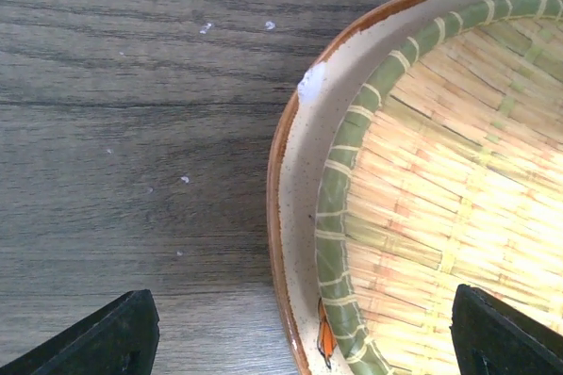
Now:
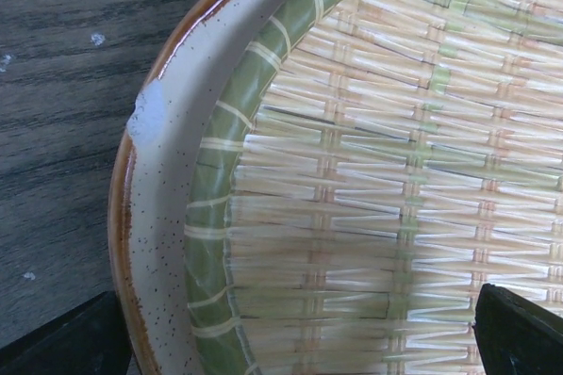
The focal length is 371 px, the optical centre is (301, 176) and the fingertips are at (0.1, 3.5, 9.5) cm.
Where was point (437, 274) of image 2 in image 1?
[479, 248]
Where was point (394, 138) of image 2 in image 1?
[467, 140]
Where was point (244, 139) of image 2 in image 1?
[374, 113]
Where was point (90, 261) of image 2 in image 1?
[227, 179]
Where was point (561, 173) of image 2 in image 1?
out of view
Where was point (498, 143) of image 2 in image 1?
[540, 162]
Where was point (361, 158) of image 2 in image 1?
[442, 148]
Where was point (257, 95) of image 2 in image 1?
[391, 85]
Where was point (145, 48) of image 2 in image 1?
[300, 39]
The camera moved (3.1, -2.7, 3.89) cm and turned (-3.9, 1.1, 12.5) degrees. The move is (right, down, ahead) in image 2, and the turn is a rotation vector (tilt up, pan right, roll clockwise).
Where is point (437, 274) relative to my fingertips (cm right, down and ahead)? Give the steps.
Match in image 1: (479, 248)
Lens distortion: small
With the camera's turn undone = (479, 248) rotated by (3.9, -1.1, -12.5) degrees = (478, 183)
Disparity in y = 183 - 274 = -91 px
Pixels from centre = 183 - 176 = 7 px
Depth = (focal length * move down - pixels from centre * move ahead) / disparity = (371 * (-2.7) - 7 * 3.89) / (-91) = (-1001.7 - 27.23) / (-91) = -1028.93 / (-91) = 11.3 cm
Right of the camera = (x - centre x) * depth / focal length = (437 - 301) * 11.3 / 371 = 4.1 cm
Down from the camera = (y - centre y) * depth / focal length = (274 - 176) * 11.3 / 371 = 3.0 cm
Offset = (right, down, depth) - fingertips = (4.1, 3.0, 11.3) - (0.1, 3.5, 9.5) = (4.0, -0.5, 1.8) cm
Would closing now pinch that exact spot? no
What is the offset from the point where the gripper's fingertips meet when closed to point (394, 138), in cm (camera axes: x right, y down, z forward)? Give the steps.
Match in image 1: (467, 140)
Lens distortion: small
With the camera's turn undone = (467, 140) rotated by (3.9, -1.1, -12.5) degrees = (446, 80)
Disparity in y = 80 - 138 = -58 px
Pixels from centre = 80 - 176 = -96 px
Depth = (focal length * move down - pixels from centre * move ahead) / disparity = (371 * (-2.7) - (-96) * 3.89) / (-58) = (-1001.7 - (-373.44)) / (-58) = -628.26 / (-58) = 10.8 cm
Right of the camera = (x - centre x) * depth / focal length = (394 - 301) * 10.8 / 371 = 2.7 cm
Down from the camera = (y - centre y) * depth / focal length = (138 - 176) * 10.8 / 371 = -1.1 cm
Offset = (right, down, depth) - fingertips = (2.7, -1.1, 10.8) - (0.1, 3.5, 9.5) = (2.6, -4.6, 1.3) cm
Would closing now pinch that exact spot? no
